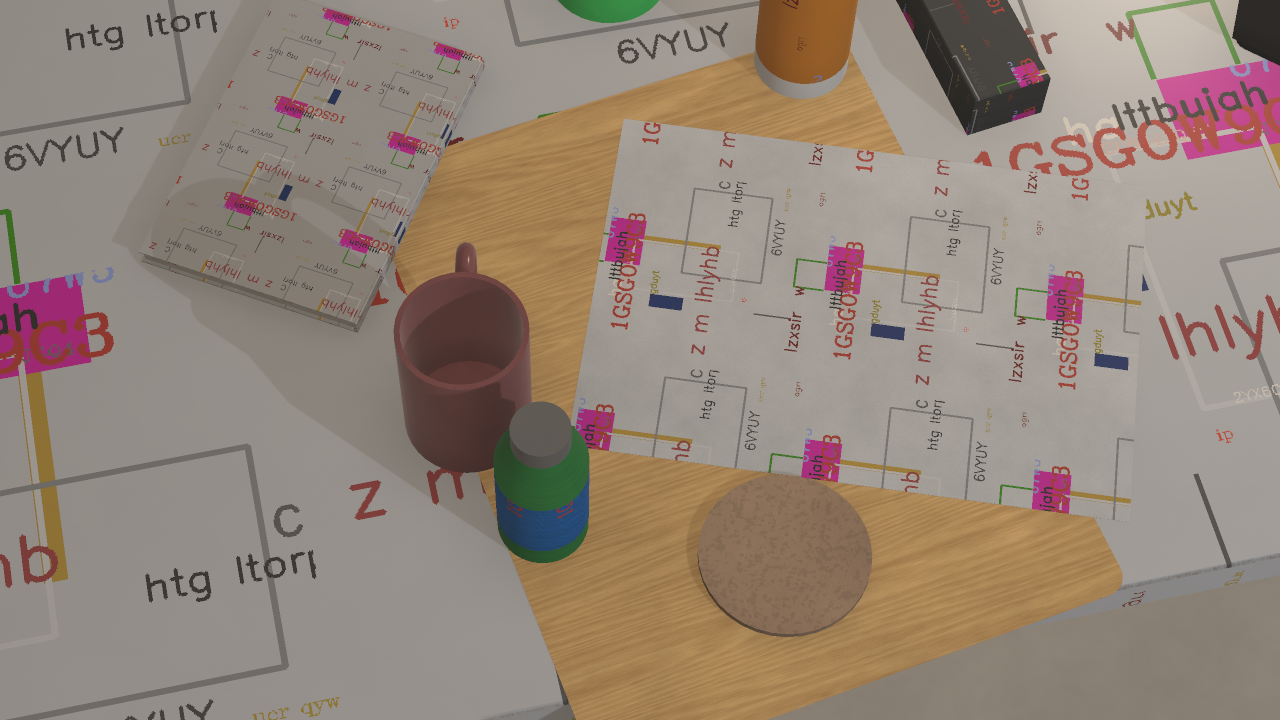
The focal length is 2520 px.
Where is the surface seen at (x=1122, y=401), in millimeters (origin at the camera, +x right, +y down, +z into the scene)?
(258, 22, 1349)

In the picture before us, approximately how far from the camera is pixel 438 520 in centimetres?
130.7

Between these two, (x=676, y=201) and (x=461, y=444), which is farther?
(x=676, y=201)

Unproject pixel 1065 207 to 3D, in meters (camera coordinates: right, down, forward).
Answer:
(0.238, -0.085, 1.408)

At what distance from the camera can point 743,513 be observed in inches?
51.51

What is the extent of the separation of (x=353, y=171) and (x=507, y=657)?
0.980ft

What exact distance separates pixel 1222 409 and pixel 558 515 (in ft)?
1.211

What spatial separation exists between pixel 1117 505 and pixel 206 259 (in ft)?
1.656

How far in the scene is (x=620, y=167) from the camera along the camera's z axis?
4.641 feet

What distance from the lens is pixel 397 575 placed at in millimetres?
1292

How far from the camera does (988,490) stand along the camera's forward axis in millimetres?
1322

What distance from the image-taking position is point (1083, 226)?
4.601ft

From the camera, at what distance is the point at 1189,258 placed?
54.90 inches

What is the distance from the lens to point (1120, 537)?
51.62 inches

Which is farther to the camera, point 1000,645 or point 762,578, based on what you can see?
point 1000,645

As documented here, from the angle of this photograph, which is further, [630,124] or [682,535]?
[630,124]

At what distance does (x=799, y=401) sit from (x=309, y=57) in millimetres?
347
